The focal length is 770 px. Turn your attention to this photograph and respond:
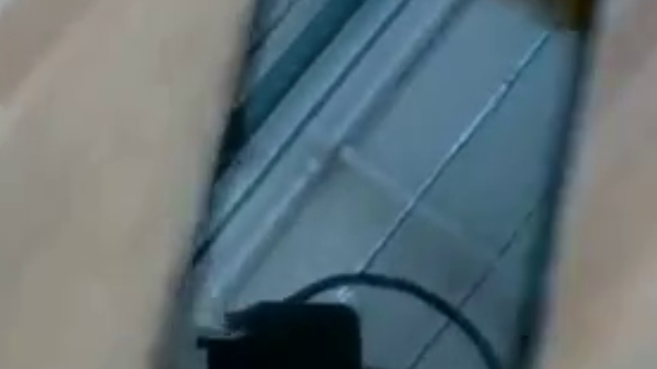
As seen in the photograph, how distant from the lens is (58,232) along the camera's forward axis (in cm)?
18.4

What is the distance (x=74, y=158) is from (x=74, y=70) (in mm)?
22

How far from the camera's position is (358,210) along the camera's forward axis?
0.573 feet

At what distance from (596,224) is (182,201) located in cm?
10.5

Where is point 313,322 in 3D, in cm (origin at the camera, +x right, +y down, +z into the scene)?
(-0.4, 3.1, 16.8)

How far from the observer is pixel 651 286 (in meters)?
0.20

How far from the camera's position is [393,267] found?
17.3 centimetres

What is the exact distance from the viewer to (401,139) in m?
0.18

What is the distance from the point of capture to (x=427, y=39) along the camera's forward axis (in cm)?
18.5

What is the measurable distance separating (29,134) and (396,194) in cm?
9.0

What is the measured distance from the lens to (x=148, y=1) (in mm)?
198

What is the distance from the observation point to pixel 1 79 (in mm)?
189

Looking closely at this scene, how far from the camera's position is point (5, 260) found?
0.591 ft

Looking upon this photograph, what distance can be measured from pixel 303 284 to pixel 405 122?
4.4cm

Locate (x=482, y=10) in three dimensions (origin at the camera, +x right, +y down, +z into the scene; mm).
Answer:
(36, -40, 189)

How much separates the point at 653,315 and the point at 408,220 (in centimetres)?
7.5

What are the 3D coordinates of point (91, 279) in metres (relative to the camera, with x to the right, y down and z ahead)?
(-0.057, 0.023, 0.181)

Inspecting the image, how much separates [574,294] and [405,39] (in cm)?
7.5
